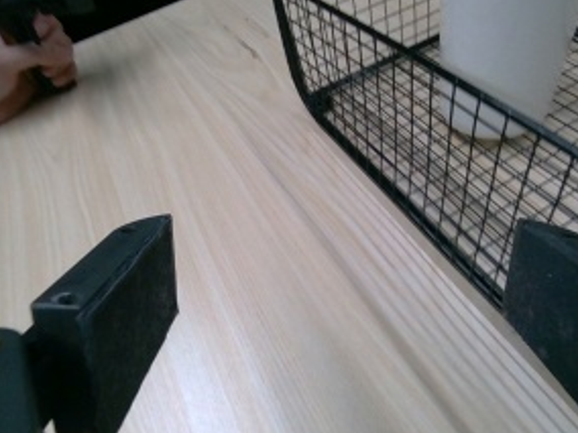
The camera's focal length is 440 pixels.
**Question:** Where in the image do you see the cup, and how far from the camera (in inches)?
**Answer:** 507,33, 8.2 inches

